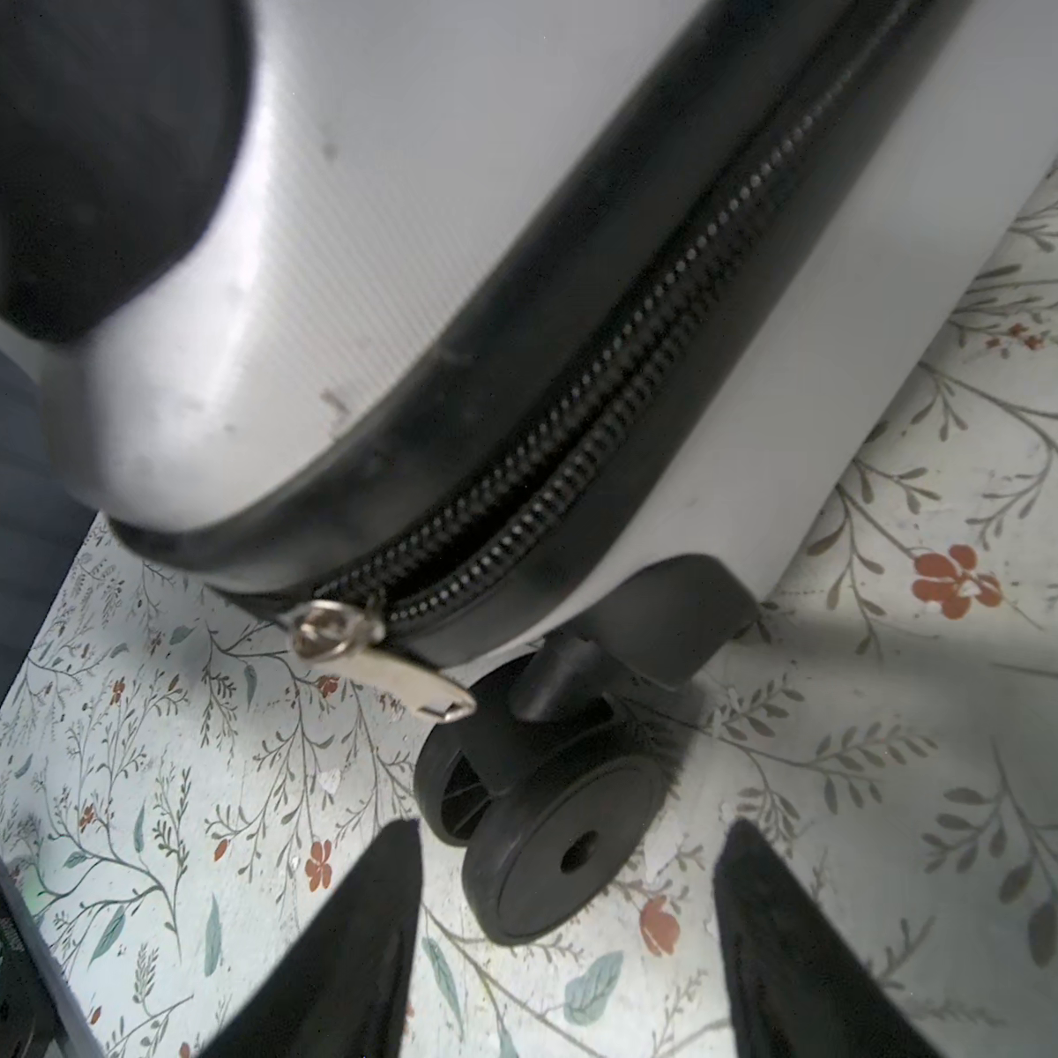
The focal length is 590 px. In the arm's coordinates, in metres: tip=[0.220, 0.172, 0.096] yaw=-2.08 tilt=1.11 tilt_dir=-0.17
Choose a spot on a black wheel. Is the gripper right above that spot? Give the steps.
Black wheel: pixel (556, 835)
Where the gripper would land: (744, 868)
Error right in the image ≈ -0.028 m
Error up in the image ≈ 0.006 m
Image right, in the arm's axes = (cos(yaw), sin(yaw)) = (cos(-2.08), sin(-2.08)) = (-0.487, -0.873)
Image up, in the arm's axes = (-sin(yaw), cos(yaw)) = (0.873, -0.487)
Move = error right × image right + error up × image up = -0.028 × (-0.487, -0.873) + 0.006 × (0.873, -0.487) = (0.019, 0.022) m
New position = tip + move = (0.220, 0.172) + (0.019, 0.022) = (0.239, 0.194) m
Distance to move = √(0.019² + 0.022²) = 0.029 m
Lined up (within 0.02 m)? 0.029 ≥ 0.02, so no
